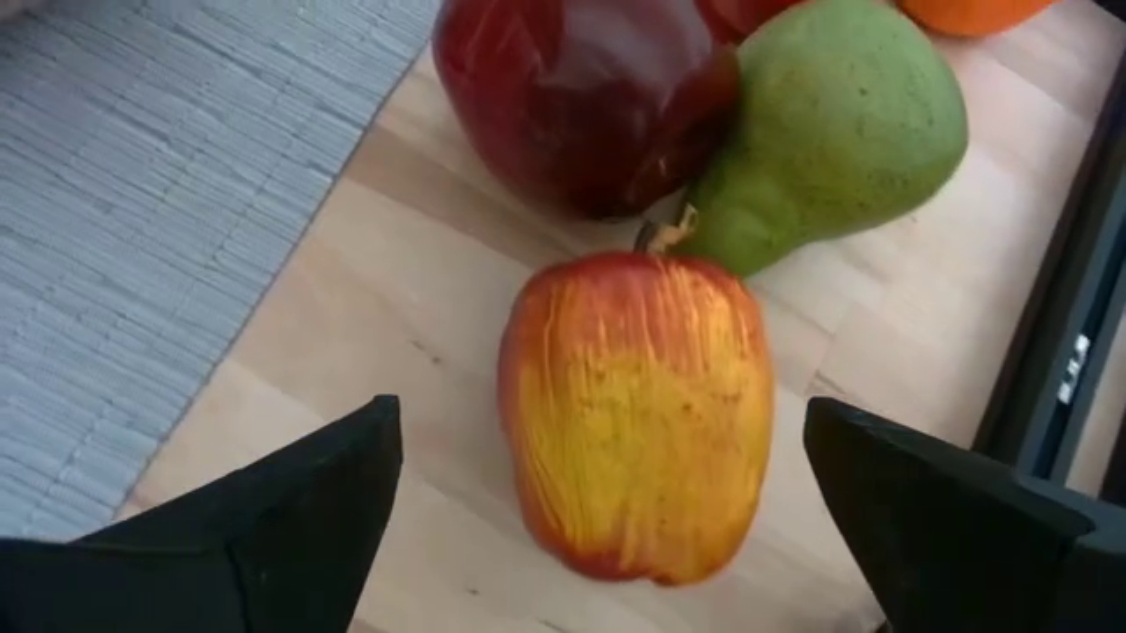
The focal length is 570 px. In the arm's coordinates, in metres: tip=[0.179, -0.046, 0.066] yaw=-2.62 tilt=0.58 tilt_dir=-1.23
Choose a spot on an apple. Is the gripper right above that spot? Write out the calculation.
Apple: pixel (637, 414)
Going straight down, the gripper lands at: (595, 421)
Error right in the picture ≈ 0.010 m
Error up in the picture ≈ 0.001 m
Picture right, in the arm's axes = (cos(yaw), sin(yaw)) = (cos(-2.62), sin(-2.62)) = (-0.867, -0.498)
Picture up, in the arm's axes = (-sin(yaw), cos(yaw)) = (0.498, -0.867)
Move = error right · picture right + error up · picture up = 0.010 · (-0.867, -0.498) + 0.001 · (0.498, -0.867) = (-0.008, -0.006) m
New position = tip + move = (0.179, -0.046) + (-0.008, -0.006) = (0.171, -0.052) m
Length of the move = √((-0.008)² + (-0.006)²) = 0.010 m
Lined up (within 0.02 m)? 0.010 < 0.02, so yes
